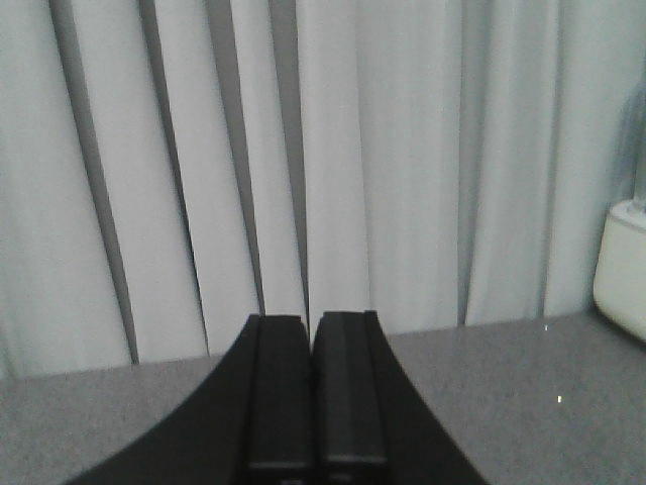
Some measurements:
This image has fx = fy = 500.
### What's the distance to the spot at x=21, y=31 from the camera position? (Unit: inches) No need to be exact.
21in

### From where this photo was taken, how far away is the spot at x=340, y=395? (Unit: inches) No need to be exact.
3in

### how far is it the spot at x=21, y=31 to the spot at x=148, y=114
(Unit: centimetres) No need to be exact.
15cm

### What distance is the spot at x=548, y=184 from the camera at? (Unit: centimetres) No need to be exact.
71cm

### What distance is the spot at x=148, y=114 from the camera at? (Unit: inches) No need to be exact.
23in

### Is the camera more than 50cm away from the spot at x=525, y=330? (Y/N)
Y

